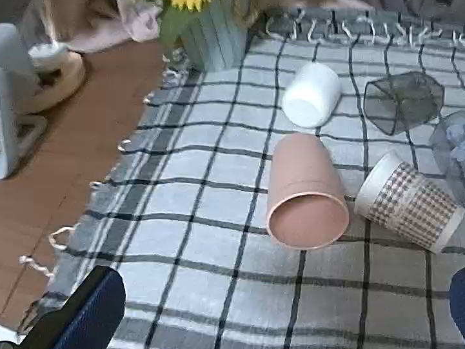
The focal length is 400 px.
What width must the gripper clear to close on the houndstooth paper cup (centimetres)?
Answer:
6.0 cm
